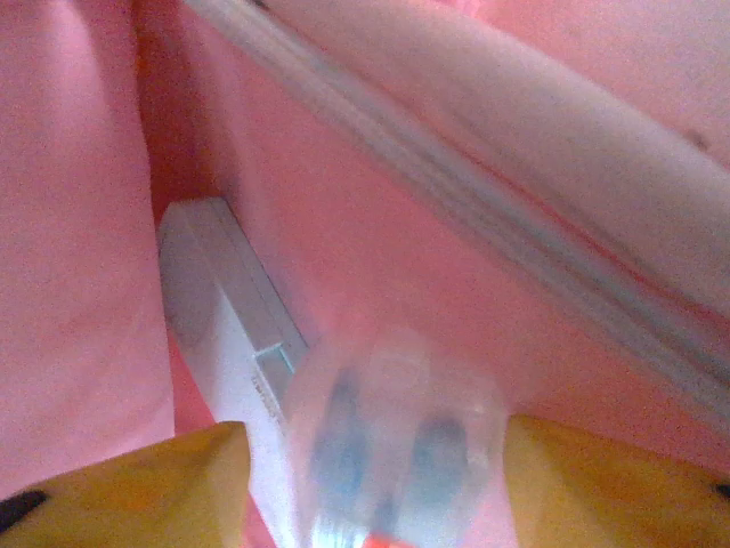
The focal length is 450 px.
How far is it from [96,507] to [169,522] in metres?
0.011

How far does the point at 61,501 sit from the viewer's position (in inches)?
2.47

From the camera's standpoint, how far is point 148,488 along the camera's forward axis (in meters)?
0.066

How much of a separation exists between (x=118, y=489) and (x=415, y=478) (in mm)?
72

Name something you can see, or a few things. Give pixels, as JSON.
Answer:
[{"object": "blurred packet", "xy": [394, 445]}]

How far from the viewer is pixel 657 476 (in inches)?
2.61

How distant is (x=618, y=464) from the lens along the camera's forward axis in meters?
0.070

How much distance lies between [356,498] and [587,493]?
0.073m

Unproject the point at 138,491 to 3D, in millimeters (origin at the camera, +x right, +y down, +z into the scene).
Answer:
(-33, 31, 65)

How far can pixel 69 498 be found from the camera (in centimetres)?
6.3

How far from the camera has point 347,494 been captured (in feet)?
0.398

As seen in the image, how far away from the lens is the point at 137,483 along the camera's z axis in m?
0.068

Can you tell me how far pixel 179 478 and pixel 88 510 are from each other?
0.012 meters

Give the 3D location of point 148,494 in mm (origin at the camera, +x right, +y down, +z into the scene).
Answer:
(-31, 31, 64)

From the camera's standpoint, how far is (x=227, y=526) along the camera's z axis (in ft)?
0.266
